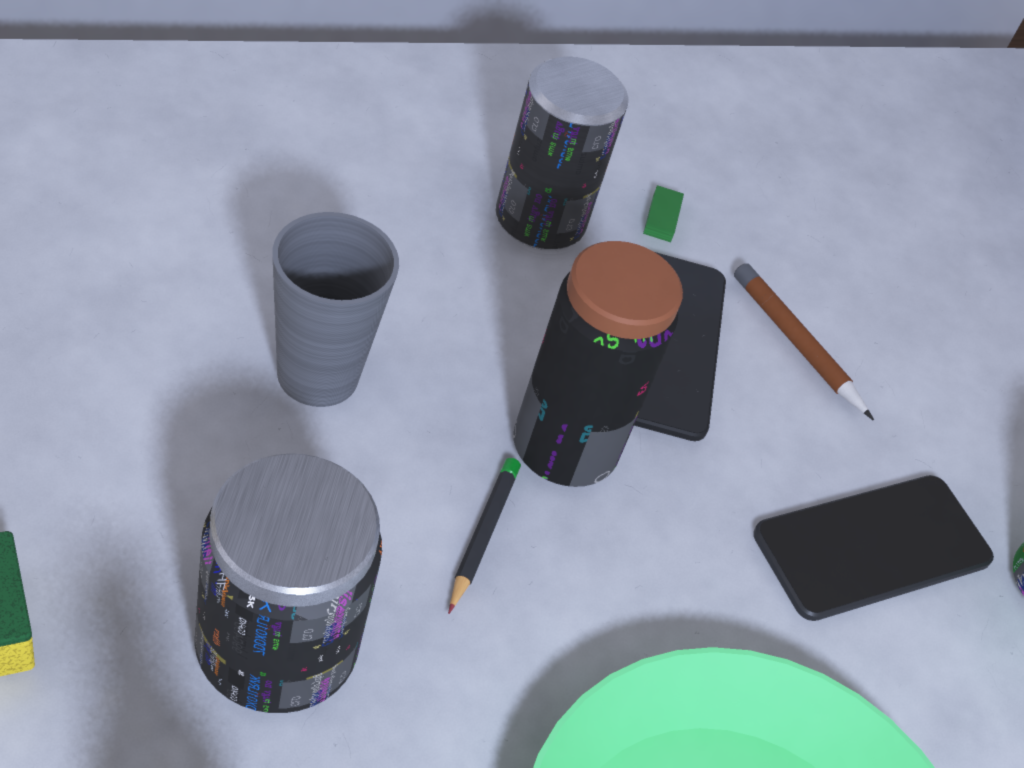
The physical width of the jar seen at 597,362 comes out to 7 centimetres.
The distance between the lens and the jar seen at 597,362 is 80 centimetres.
